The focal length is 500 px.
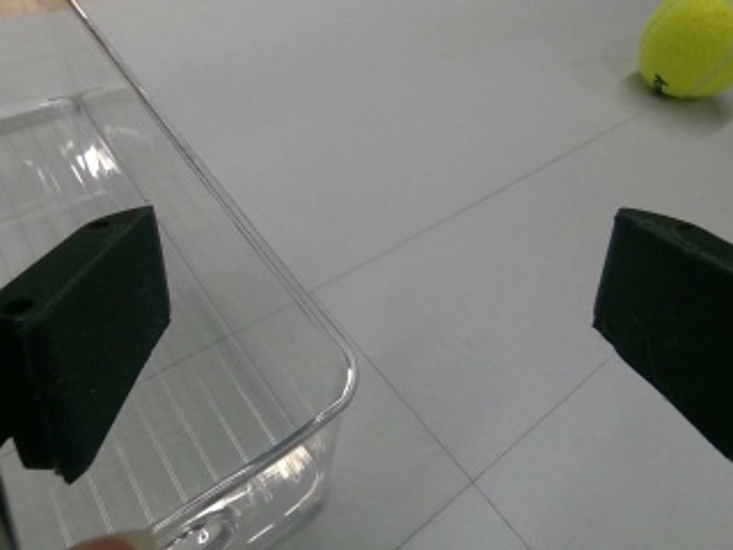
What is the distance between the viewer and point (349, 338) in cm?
18.8

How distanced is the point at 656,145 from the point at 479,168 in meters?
0.119

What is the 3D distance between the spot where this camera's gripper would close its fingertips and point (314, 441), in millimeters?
79

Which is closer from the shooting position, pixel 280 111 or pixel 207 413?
pixel 207 413

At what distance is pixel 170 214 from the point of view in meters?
0.216

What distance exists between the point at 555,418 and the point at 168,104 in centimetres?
24.3

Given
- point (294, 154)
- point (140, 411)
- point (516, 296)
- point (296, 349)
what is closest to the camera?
point (140, 411)

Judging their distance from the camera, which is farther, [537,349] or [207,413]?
[537,349]

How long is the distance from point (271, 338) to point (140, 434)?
54 millimetres

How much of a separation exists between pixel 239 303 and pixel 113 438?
0.063m

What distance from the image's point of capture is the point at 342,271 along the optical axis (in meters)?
0.207

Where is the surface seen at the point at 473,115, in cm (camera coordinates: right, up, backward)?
(6.2, 9.4, -29.5)

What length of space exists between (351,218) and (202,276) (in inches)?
2.81

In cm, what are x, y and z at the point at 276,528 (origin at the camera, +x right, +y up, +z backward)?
(-2.6, -7.2, -14.0)

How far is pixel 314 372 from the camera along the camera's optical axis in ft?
0.577

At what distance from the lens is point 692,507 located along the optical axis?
6.41 inches

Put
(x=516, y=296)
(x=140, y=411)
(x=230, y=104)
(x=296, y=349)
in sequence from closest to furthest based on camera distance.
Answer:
(x=140, y=411), (x=296, y=349), (x=516, y=296), (x=230, y=104)

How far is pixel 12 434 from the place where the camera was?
6.6 centimetres

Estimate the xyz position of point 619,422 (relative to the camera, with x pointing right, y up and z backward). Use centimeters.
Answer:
(9.0, -5.3, -17.9)

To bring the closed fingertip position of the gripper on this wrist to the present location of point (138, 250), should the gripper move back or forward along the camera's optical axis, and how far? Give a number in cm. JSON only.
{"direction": "back", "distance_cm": 2.3}

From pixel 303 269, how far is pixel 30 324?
146 millimetres

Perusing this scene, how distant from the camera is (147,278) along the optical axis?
8.8 centimetres

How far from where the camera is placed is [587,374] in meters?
0.190

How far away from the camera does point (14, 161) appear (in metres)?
0.224

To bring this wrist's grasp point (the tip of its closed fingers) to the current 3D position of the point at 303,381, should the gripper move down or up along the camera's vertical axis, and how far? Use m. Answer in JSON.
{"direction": "down", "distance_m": 0.042}

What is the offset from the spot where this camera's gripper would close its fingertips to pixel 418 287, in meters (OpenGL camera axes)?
(0.020, -0.010, -0.100)

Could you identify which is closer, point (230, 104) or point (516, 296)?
point (516, 296)
